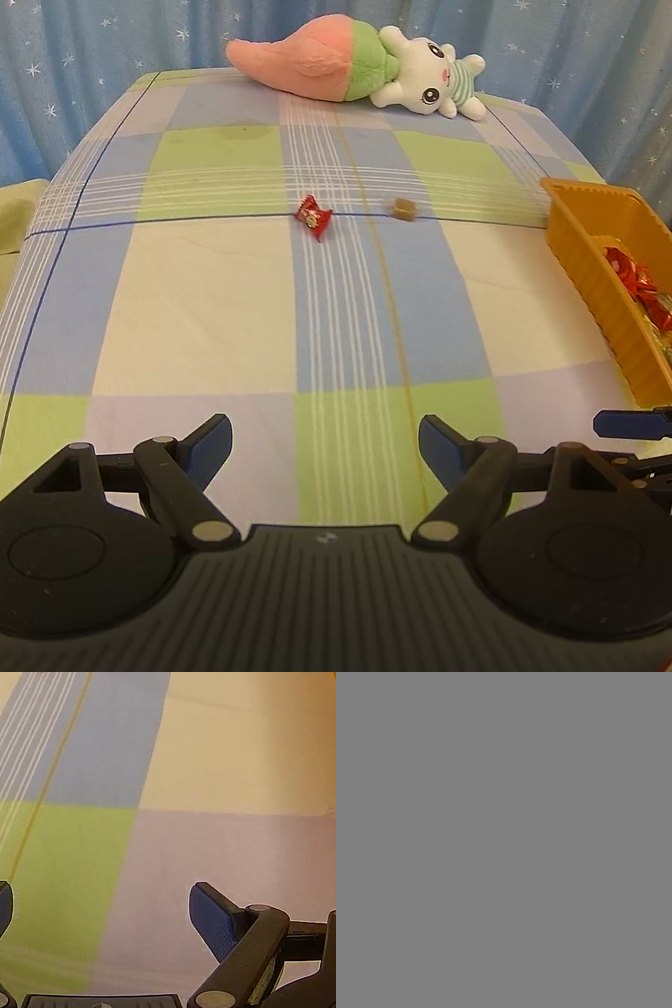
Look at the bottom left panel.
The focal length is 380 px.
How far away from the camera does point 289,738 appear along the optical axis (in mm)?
245

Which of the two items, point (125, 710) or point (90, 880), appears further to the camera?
point (125, 710)

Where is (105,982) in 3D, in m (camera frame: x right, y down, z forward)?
(-0.031, 0.078, 0.199)

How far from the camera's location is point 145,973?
19.9 cm

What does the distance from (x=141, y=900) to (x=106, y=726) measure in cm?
13.5

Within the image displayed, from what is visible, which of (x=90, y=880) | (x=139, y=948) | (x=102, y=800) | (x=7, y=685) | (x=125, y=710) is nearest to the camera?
(x=139, y=948)

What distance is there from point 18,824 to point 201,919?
0.572ft

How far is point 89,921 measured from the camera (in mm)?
217

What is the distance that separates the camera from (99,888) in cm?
22.4

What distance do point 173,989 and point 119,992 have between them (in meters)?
0.029

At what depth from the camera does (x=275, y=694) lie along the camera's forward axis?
263 mm

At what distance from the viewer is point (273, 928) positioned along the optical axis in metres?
0.090

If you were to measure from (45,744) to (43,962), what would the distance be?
0.163m

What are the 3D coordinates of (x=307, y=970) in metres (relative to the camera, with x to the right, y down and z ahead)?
(0.067, 0.062, 0.168)

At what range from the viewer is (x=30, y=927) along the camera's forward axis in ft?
0.720

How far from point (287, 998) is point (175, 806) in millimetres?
184

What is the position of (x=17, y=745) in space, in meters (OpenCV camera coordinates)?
(-0.118, -0.074, 0.286)

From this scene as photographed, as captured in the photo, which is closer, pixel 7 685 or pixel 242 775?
pixel 242 775

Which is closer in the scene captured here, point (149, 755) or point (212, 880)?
point (212, 880)

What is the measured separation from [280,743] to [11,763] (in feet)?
0.652

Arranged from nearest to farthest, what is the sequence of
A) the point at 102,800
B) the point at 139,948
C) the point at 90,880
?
the point at 139,948
the point at 90,880
the point at 102,800

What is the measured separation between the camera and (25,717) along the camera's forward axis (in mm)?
298

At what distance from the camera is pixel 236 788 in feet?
0.778
